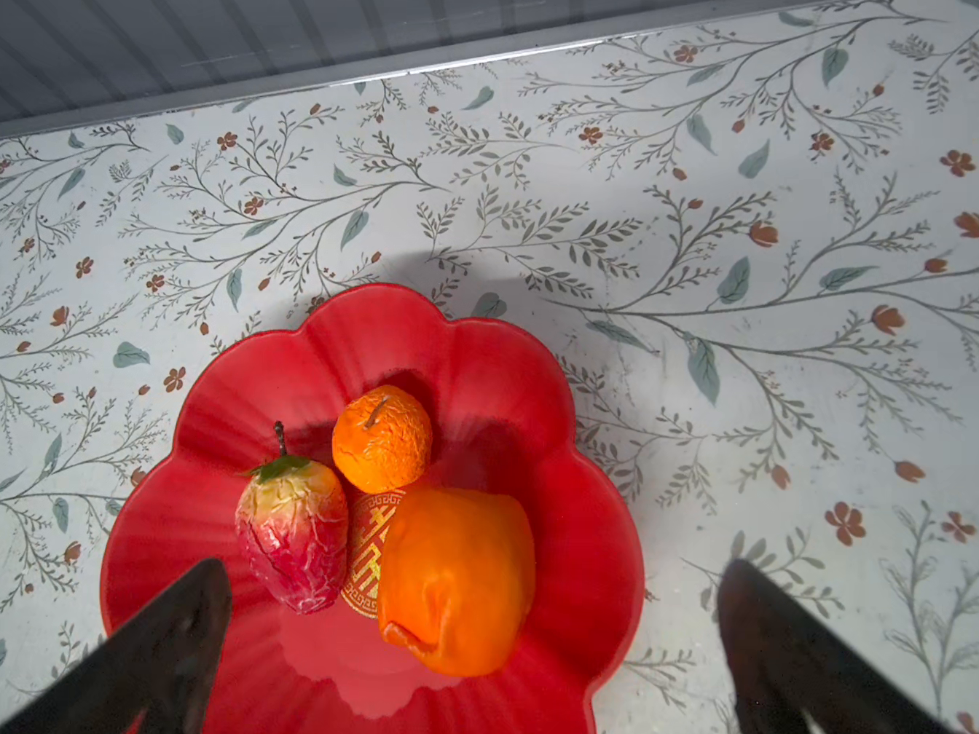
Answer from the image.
### If this photo were flipped vertically, would the small orange at 381,441 appear on the right or left side of the gripper?
left

### The strawberry at 293,511 would linger in the frame longest under a pan in which direction, left or right?
left

